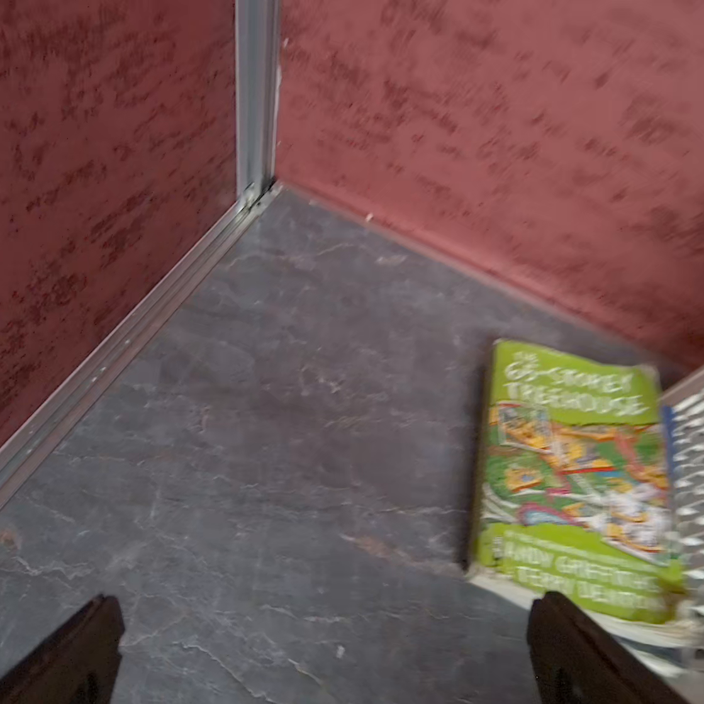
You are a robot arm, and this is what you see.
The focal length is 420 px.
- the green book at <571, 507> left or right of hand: Right.
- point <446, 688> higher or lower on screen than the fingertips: Lower.
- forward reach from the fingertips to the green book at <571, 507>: 16.5 cm.
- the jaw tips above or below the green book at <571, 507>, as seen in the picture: Below.
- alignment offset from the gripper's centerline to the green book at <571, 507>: 17.4 cm to the right, 12.5 cm down.
